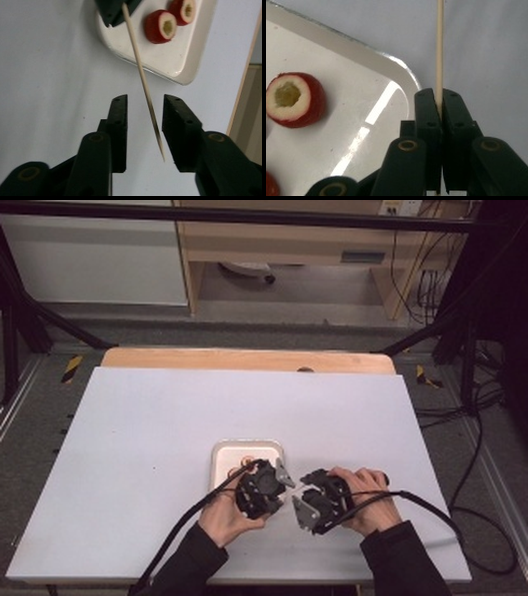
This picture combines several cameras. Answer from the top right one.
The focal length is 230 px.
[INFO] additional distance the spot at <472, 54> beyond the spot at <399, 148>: 7.4 cm
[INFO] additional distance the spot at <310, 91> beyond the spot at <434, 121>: 4.5 cm
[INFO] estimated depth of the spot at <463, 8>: 15.0 cm
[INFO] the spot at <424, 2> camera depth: 15.3 cm
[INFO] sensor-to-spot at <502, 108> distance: 13.5 cm
